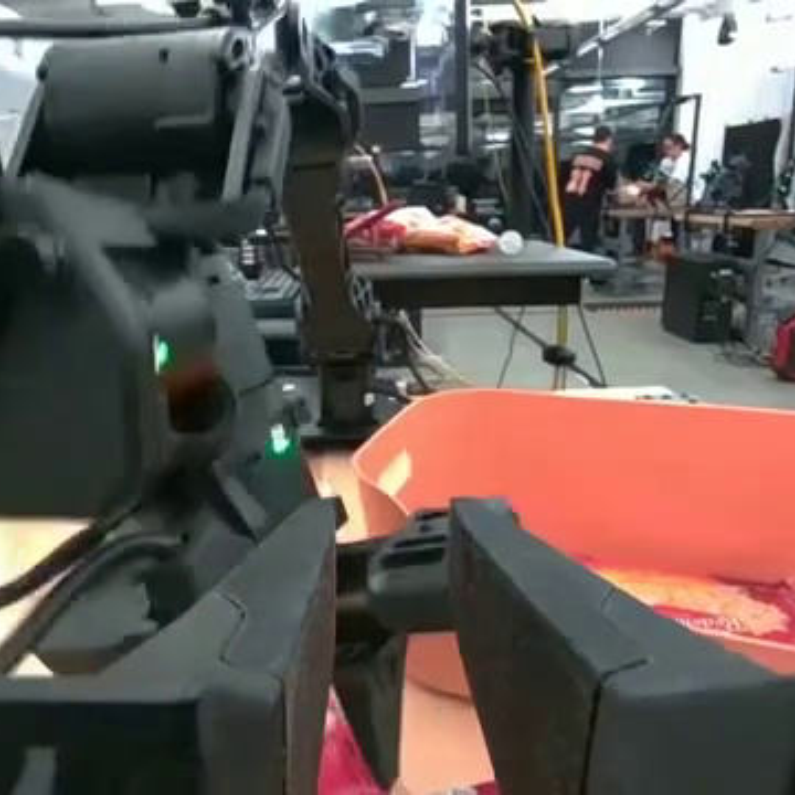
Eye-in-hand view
how much to move the arm left or right and up or down so it lines up with the orange basket at (690, 553)
Report lengths in metres. Leave out the unit. Positive means left and up.
[-0.22, -0.20]
remaining fingertip advance to the orange basket at (690, 553) (metres)? Leave out the unit.
0.30
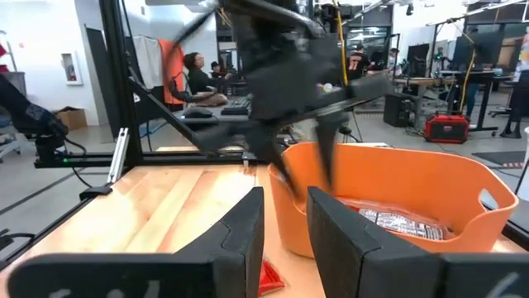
remaining fingertip advance to the basket at (388, 179) (metres)? Leave out the unit.
0.31
